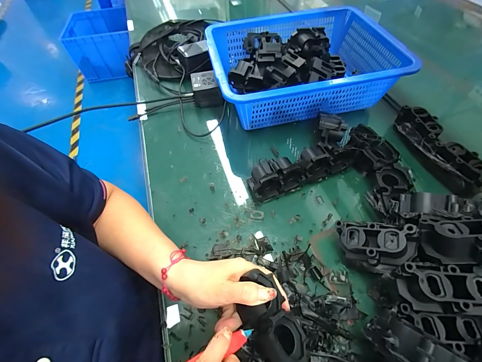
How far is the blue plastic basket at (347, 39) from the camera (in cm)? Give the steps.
Edge pixels: (222, 96), (420, 59)
Real size ~ 47.4 cm
Size in the image = sqrt((420 - 222)**2 + (96 - 59)**2) = 201 px
Focal length ~ 240 px
Distance from the camera = focal length * real size / size in the image = 240 * 47.4 / 201 = 56.6 cm
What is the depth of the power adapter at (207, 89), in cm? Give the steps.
Edge pixels: (204, 71), (210, 107)
Real size ~ 9.0 cm
Size in the image = sqrt((210 - 204)**2 + (107 - 71)**2) = 36 px
Distance from the camera = focal length * real size / size in the image = 240 * 9.0 / 36 = 60.0 cm
